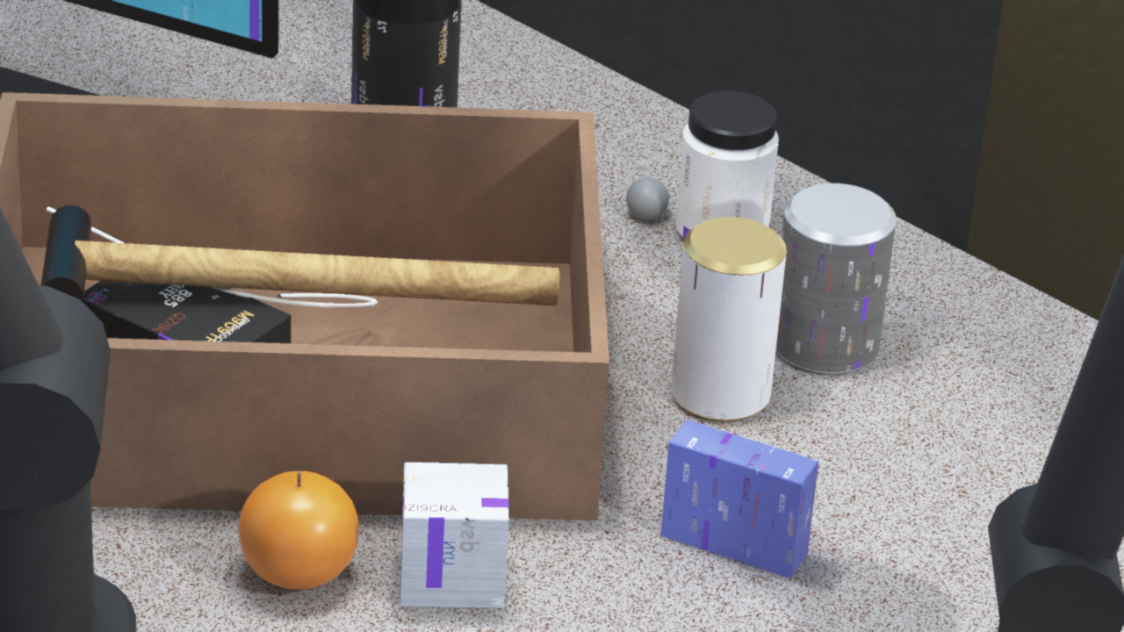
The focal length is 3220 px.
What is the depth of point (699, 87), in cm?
380.0
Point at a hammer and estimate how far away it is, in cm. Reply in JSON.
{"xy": [280, 269], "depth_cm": 203.9}
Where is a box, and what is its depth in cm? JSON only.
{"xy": [738, 498], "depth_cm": 195.9}
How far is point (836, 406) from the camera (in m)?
2.13
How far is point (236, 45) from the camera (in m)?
2.21
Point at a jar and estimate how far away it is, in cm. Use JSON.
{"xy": [727, 160], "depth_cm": 222.7}
